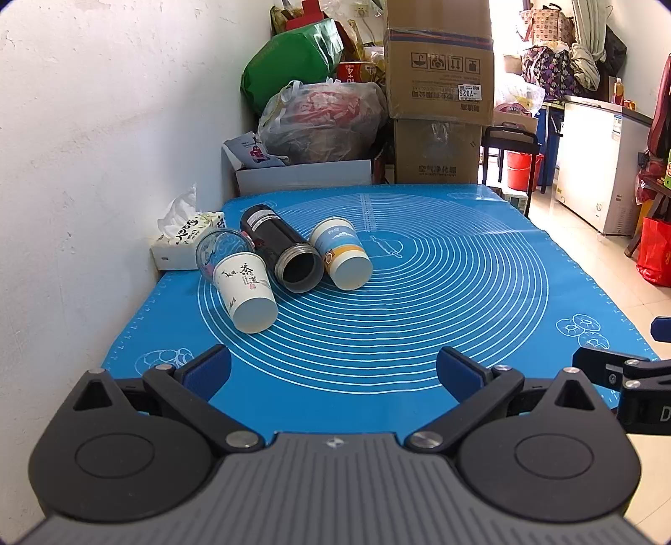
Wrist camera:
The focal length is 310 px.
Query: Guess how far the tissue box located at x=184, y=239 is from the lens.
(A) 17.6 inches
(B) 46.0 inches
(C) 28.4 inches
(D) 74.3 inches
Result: A
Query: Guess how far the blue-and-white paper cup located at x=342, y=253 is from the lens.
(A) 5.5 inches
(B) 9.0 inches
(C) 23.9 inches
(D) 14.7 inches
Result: D
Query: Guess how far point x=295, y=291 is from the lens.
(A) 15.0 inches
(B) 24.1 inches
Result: A
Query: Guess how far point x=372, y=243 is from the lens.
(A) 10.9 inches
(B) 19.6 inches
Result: B
